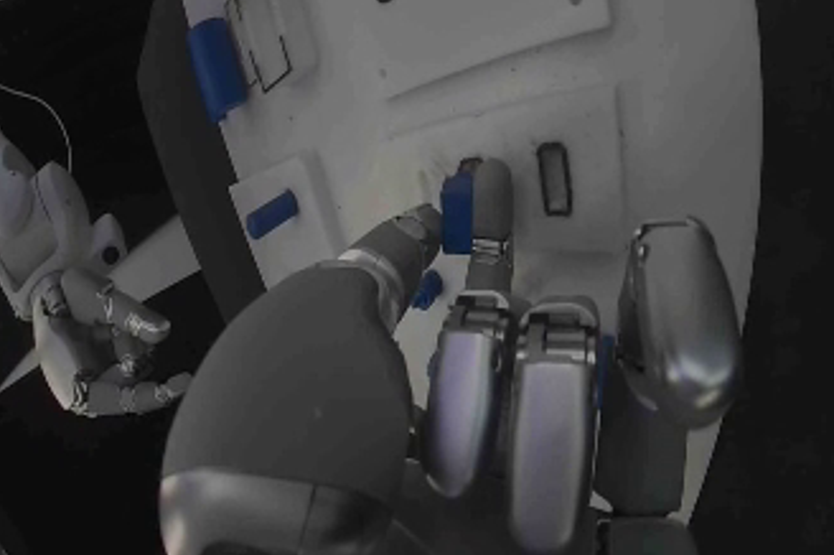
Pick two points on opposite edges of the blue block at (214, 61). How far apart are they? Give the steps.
Real size ≈ 6.0 cm
Edge pixels: (203, 24), (230, 111)
Size in the image = √((230 - 203)² + (111 - 24)²) = 91 px
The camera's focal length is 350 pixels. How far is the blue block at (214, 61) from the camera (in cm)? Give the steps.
Depth = focal length · real size / size in the image = 350 · 6.0 / 91 = 23.1 cm
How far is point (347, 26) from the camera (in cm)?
16.7
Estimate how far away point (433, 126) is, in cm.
15.1
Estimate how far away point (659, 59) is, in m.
0.092
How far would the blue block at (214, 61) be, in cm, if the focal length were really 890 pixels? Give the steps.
Depth = focal length · real size / size in the image = 890 · 6.0 / 91 = 58.7 cm
